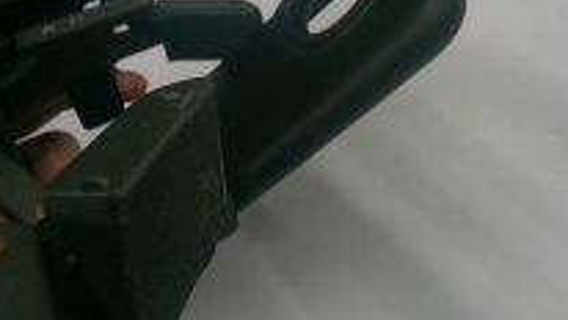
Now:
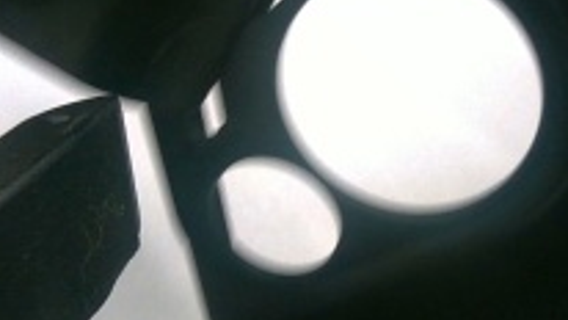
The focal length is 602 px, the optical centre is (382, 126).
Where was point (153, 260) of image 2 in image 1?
hidden
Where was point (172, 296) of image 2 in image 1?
hidden
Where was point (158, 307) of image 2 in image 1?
hidden
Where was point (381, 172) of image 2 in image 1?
hidden
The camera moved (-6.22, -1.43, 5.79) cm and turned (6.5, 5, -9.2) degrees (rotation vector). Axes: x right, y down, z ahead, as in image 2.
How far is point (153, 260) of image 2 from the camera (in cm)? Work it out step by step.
Match in image 1: hidden, so can't triangulate
Estimated depth ≈ 25.0 cm
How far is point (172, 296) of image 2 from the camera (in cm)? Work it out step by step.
Match in image 1: hidden, so can't triangulate
Estimated depth ≈ 23.7 cm
